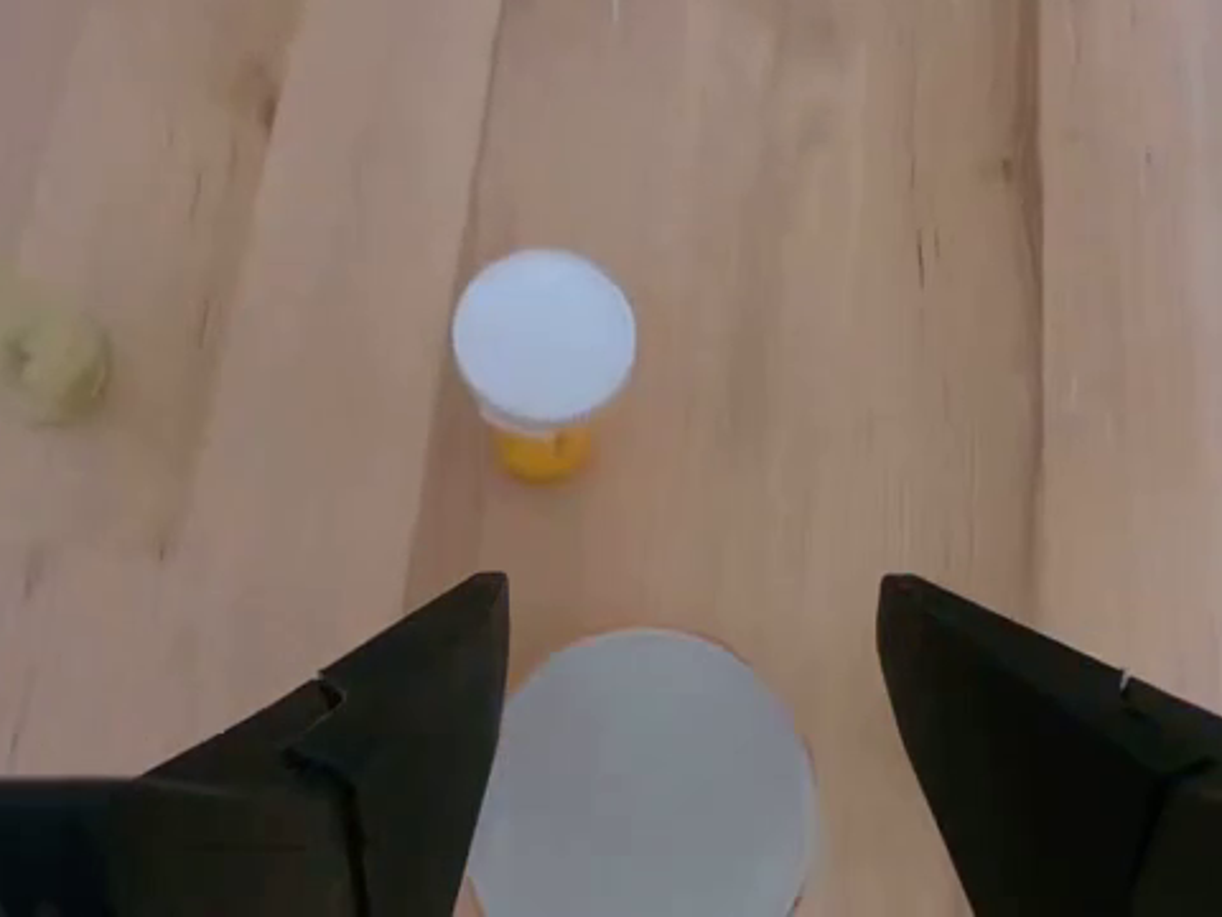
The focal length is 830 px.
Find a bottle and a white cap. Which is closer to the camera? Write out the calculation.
Bottle: at (1, 342), depth ≈ 15.0 cm
White cap: at (543, 329), depth ≈ 12.0 cm
Depths: 12.0 < 15.0
Closer to the camera: white cap
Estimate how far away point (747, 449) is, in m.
0.185
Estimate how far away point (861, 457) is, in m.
0.188
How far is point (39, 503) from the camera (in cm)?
16.6
